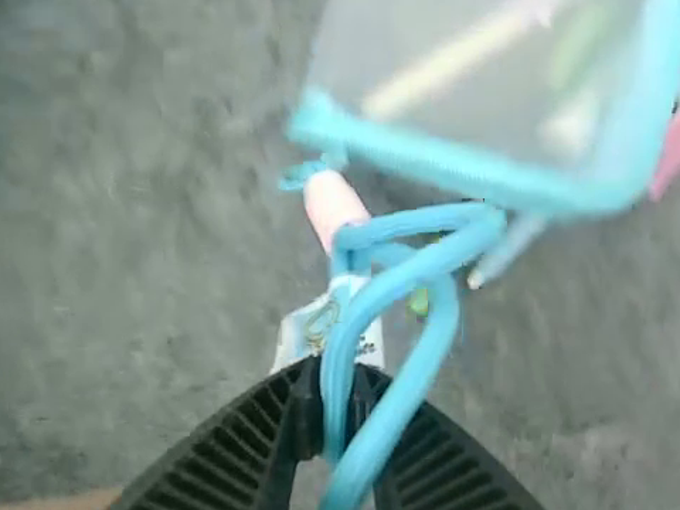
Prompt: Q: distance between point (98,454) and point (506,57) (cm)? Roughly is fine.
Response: 22

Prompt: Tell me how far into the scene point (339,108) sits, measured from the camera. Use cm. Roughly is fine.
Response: 24

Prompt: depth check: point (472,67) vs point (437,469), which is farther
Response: point (472,67)

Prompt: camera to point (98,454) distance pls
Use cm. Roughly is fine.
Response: 24

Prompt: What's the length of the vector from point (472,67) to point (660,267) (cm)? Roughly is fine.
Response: 12

